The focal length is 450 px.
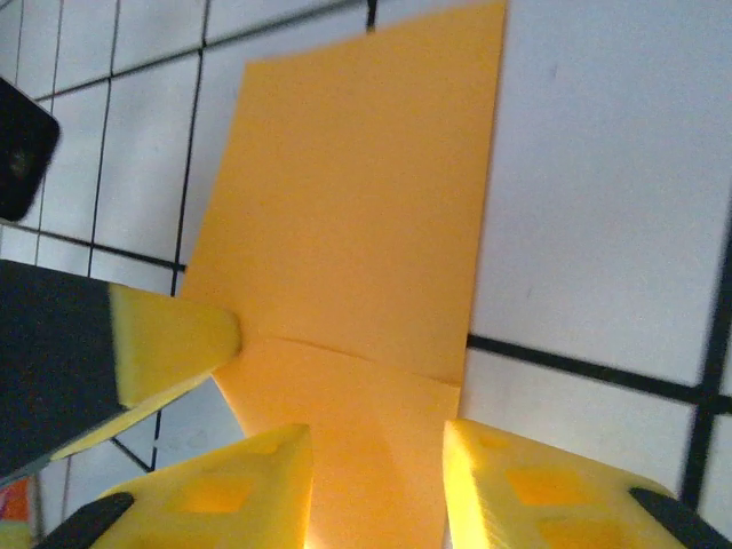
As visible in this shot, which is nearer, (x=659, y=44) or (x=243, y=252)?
(x=659, y=44)

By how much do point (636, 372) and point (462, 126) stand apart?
0.073m

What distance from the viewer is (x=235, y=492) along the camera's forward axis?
0.218 feet

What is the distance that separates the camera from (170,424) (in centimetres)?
20.7

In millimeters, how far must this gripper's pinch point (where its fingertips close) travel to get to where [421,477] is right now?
38

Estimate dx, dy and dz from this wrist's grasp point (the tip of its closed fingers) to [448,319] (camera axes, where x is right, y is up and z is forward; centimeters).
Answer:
(2.0, 2.4, 2.8)

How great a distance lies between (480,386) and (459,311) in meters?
0.020

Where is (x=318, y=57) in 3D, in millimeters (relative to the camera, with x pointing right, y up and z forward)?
(-16, 77, 156)

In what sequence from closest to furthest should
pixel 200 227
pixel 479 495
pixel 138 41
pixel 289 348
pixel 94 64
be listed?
pixel 479 495
pixel 289 348
pixel 200 227
pixel 138 41
pixel 94 64

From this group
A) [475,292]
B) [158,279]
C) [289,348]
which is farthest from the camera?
[158,279]

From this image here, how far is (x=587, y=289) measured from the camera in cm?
10.0

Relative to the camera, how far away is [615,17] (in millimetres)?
99

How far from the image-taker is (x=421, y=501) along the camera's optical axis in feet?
0.402

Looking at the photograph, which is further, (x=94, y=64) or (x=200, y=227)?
(x=94, y=64)

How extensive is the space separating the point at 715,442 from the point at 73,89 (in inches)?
14.90

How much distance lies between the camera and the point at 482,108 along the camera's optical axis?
117 mm

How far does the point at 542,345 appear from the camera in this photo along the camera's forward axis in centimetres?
10.6

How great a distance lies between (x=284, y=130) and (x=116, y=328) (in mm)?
89

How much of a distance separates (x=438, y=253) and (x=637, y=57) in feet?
0.204

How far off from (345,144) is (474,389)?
0.085 metres

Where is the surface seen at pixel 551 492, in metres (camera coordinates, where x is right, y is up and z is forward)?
(0.029, -0.034, 0.071)

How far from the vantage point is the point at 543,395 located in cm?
10.5

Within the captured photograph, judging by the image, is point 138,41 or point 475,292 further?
point 138,41

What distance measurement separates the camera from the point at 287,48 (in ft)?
0.548

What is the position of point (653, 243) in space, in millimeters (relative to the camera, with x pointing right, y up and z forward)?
(59, 8, 92)

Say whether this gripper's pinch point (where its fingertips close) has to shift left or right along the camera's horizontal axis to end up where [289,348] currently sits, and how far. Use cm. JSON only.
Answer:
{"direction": "left", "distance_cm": 2.8}

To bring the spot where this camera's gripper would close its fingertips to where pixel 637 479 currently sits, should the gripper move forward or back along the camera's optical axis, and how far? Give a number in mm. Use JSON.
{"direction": "back", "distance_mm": 28}
